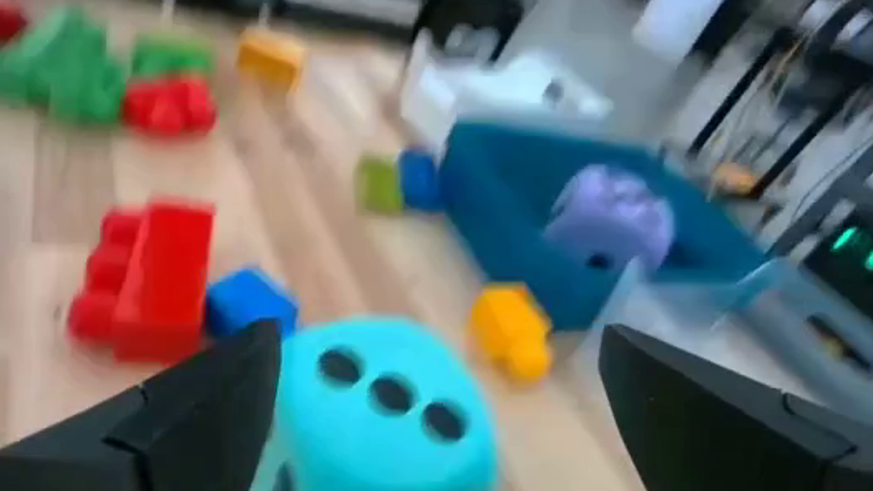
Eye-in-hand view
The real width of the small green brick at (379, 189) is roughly 0.04 meters.
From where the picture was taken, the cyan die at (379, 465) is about 0.18 meters away.
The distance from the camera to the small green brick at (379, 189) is 0.43 meters.
